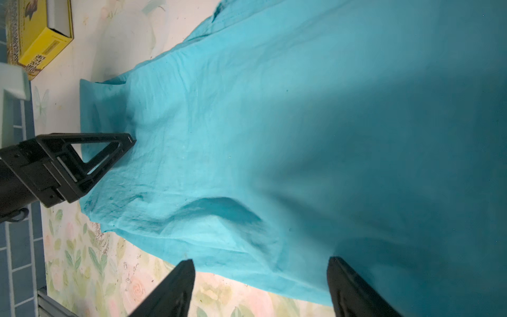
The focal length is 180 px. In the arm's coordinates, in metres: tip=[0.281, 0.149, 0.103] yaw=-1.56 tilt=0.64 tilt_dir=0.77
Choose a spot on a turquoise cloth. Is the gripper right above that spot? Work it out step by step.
Turquoise cloth: at (315, 124)
Where the gripper would land: (285, 230)
Error right in the image ~ 0.022 m
Error up in the image ~ 0.077 m
Image right, in the arm's axes = (cos(yaw), sin(yaw)) = (cos(-1.56), sin(-1.56)) = (0.011, -1.000)
Image up, in the arm's axes = (-sin(yaw), cos(yaw)) = (1.000, 0.011)
Move = error right * image right + error up * image up = 0.022 * (0.011, -1.000) + 0.077 * (1.000, 0.011) = (0.077, -0.021) m
Target = tip + move = (0.281, 0.149) + (0.077, -0.021) = (0.358, 0.128) m
Distance to move = sqrt(0.077**2 + (-0.021)**2) = 0.080 m
Lined up (within 0.02 m)? 0.080 >= 0.02, so no
